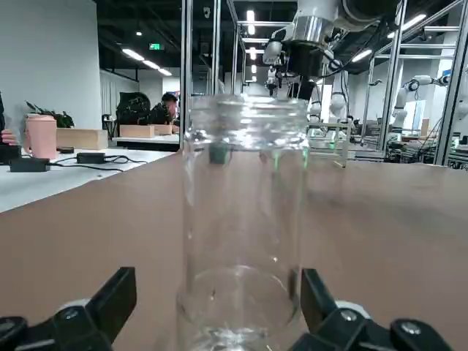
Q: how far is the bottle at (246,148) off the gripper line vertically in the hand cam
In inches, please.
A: up 2.7 in
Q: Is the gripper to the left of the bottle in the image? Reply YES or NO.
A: YES
